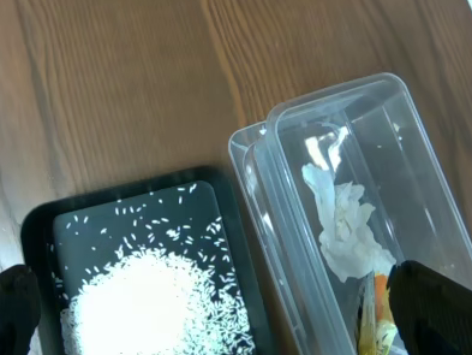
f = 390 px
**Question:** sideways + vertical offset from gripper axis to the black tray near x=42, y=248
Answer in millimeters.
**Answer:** left: 156 millimeters / down: 171 millimeters

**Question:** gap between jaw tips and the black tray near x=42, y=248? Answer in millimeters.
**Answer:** about 312 millimeters

